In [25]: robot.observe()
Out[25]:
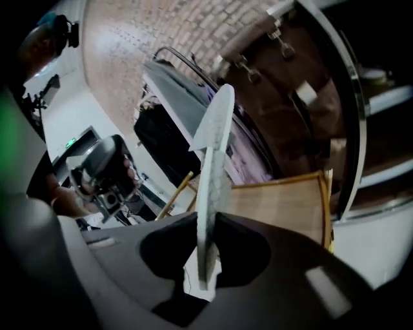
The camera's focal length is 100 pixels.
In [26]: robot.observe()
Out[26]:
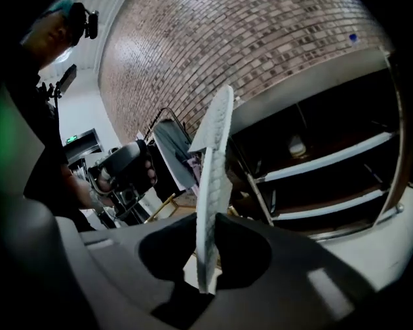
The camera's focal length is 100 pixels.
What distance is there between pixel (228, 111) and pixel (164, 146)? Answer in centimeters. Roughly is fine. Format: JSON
{"answer_cm": 64}

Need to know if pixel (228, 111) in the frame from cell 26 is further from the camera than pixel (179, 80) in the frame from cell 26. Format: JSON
{"answer": false}

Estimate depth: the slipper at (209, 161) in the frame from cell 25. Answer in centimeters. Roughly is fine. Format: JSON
{"answer_cm": 10}

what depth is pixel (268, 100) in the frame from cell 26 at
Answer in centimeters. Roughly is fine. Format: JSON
{"answer_cm": 24}

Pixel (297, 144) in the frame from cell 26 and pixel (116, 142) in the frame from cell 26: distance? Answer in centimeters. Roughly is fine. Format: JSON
{"answer_cm": 369}

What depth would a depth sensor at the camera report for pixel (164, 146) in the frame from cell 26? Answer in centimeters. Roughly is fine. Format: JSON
{"answer_cm": 65}

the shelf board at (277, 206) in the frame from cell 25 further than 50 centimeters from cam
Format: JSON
{"answer": false}

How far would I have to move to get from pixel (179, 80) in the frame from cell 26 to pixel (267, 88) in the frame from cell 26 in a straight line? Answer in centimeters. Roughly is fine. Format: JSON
{"answer_cm": 93}

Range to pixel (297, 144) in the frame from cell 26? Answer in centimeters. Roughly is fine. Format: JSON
{"answer_cm": 39}

